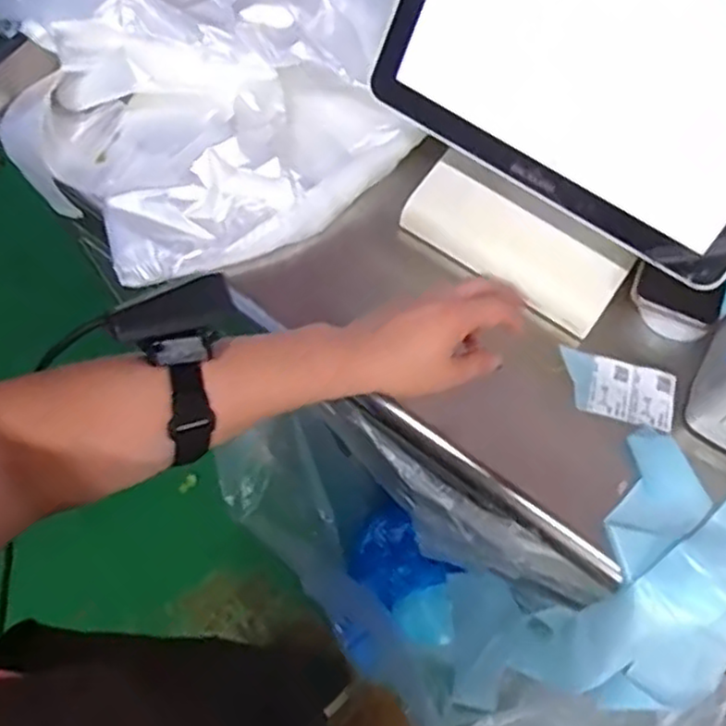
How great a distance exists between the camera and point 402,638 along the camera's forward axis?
960 mm

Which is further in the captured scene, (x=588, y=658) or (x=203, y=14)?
(x=203, y=14)

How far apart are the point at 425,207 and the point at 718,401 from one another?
32.9 cm

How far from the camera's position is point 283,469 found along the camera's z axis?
92.4cm

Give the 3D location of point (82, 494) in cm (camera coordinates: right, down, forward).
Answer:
(-15.3, 7.1, 39.9)

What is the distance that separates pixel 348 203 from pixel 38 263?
40.56 inches

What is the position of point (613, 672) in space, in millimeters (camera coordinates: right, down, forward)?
(221, 271, 631)

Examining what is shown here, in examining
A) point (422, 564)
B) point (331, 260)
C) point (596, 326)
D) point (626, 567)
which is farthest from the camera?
point (422, 564)

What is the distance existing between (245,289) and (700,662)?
0.538m

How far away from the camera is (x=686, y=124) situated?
0.528 meters

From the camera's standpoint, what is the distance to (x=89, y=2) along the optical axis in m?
0.738

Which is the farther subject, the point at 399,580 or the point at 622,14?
the point at 399,580

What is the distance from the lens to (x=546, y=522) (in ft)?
2.167

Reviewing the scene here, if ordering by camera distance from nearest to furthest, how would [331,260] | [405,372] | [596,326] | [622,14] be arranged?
[405,372] → [622,14] → [596,326] → [331,260]

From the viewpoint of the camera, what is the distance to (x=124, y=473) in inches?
16.08

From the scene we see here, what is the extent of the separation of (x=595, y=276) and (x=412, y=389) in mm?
305

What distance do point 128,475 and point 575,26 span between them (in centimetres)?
47.1

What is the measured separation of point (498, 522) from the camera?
2.236ft

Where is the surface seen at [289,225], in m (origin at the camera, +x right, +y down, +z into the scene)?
(-0.075, -0.142, 0.722)

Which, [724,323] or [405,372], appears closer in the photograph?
[405,372]

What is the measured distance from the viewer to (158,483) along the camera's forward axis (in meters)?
1.365

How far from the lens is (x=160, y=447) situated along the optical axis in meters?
0.415

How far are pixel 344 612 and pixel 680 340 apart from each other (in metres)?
0.565
